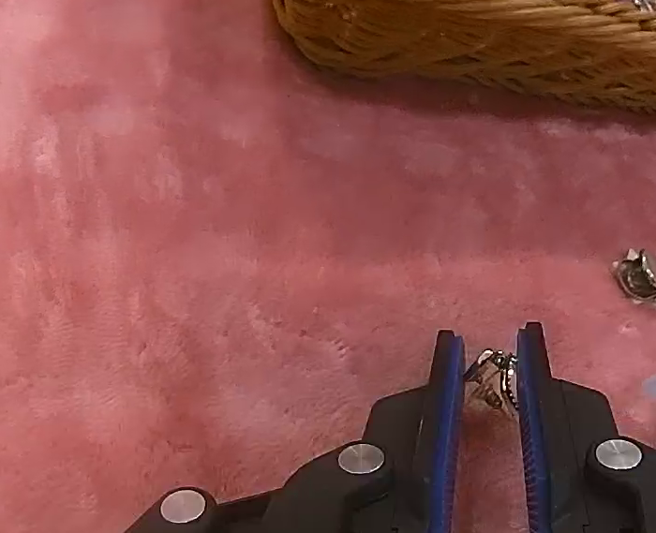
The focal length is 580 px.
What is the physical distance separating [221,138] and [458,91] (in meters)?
0.087

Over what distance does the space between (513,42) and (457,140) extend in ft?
0.118

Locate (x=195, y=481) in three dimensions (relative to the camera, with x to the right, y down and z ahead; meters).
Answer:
(-0.028, 0.042, 0.108)

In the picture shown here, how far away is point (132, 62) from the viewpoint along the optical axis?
156 mm

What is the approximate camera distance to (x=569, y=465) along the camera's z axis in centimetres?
7.8

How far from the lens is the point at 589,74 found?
18.6 centimetres

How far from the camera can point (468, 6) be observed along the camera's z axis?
0.411 ft

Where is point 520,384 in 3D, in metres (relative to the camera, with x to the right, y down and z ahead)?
(0.035, 0.022, 0.101)

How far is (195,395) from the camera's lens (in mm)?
117

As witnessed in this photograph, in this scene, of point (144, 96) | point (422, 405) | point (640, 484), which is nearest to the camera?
point (640, 484)

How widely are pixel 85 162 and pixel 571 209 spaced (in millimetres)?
147

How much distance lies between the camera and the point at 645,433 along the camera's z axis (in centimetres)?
13.7

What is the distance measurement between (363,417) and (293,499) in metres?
0.048

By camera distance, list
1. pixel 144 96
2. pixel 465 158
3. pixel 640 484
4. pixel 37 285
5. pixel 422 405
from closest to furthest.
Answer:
pixel 640 484, pixel 422 405, pixel 37 285, pixel 144 96, pixel 465 158

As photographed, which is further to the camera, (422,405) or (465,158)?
(465,158)

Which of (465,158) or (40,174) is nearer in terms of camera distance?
(40,174)

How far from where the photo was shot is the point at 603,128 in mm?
204

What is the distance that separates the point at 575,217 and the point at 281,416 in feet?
0.378

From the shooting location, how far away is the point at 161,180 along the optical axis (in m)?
0.140

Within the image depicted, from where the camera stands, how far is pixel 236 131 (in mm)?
154

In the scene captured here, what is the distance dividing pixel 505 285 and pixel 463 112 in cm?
6.6

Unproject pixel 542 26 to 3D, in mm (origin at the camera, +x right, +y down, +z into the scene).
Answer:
(53, -62, 133)

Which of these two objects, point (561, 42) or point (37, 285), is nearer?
point (37, 285)
